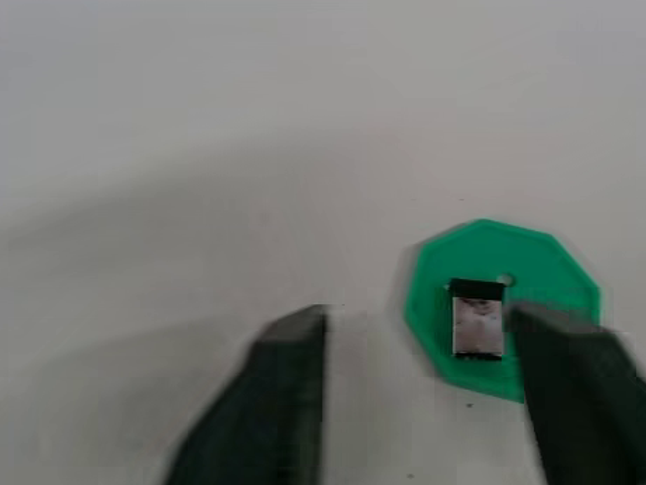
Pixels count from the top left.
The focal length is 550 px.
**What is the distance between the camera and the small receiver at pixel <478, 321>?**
12.0 cm

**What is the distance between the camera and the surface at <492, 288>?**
12.5 cm

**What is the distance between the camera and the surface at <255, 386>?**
7.0 cm

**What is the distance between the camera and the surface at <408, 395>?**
11.3 cm

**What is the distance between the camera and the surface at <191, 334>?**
12.4 cm

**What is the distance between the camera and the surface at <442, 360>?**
11.8 cm

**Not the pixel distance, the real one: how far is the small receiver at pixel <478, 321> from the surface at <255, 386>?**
6.5 cm

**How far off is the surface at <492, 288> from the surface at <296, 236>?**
4.9 cm

